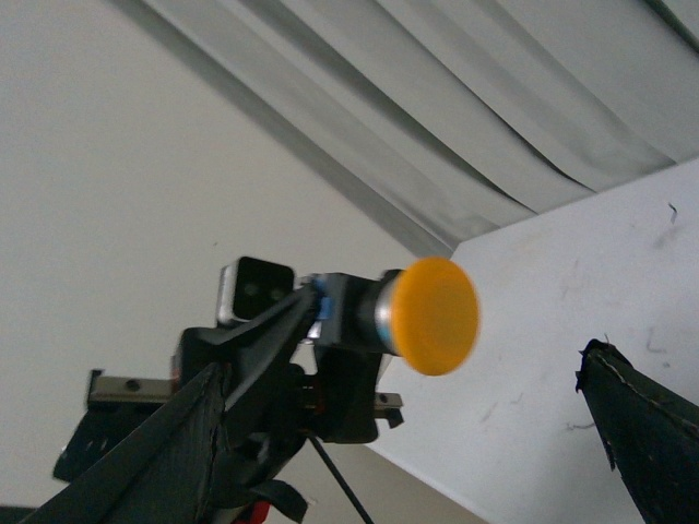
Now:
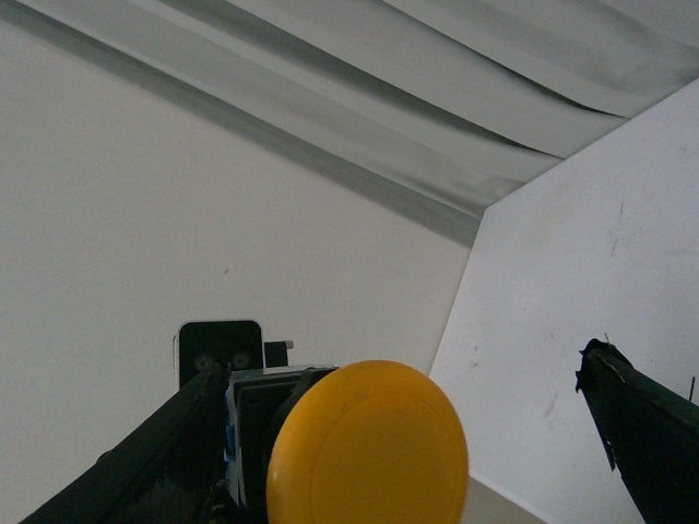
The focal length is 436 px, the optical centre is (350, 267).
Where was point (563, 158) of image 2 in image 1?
[536, 213]
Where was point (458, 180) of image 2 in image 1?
[442, 211]
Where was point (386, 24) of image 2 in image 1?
[419, 63]
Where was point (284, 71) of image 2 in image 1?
[316, 78]
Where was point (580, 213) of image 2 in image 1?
[542, 261]
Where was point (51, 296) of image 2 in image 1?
[41, 228]
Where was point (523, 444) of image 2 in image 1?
[458, 444]
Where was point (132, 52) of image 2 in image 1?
[176, 22]
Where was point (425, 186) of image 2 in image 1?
[412, 210]
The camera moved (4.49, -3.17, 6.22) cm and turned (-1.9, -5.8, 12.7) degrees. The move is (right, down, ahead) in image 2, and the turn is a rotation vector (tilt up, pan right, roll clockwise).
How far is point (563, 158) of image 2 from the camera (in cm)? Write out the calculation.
Same point in image 1: (536, 213)
Lens distortion: small
With the camera's turn undone = (536, 213) rotated by (1.9, 5.8, -12.7) degrees = (572, 148)
Disparity in y = 148 − 158 = -10 px
Pixels from centre = 148 − 267 = -119 px
Depth = (focal length × move down − pixels from centre × move ahead) / disparity = (436 × (-3.17) − (-119) × 6.22) / (-10) = (-1382.12 − (-740.18)) / (-10) = -641.94 / (-10) = 64.2 cm
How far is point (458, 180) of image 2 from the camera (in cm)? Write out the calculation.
Same point in image 1: (442, 211)
Lens distortion: small
With the camera's turn undone = (442, 211) rotated by (1.9, 5.8, -12.7) degrees = (473, 170)
Disparity in x = 473 − 458 = 15 px
Pixels from centre = 473 − 350 = 123 px
Depth = (focal length × move right − pixels from centre × move ahead) / disparity = (436 × 4.49 − 123 × 6.22) / 15 = (1957.64 − 765.06) / 15 = 1192.58 / 15 = 79.5 cm
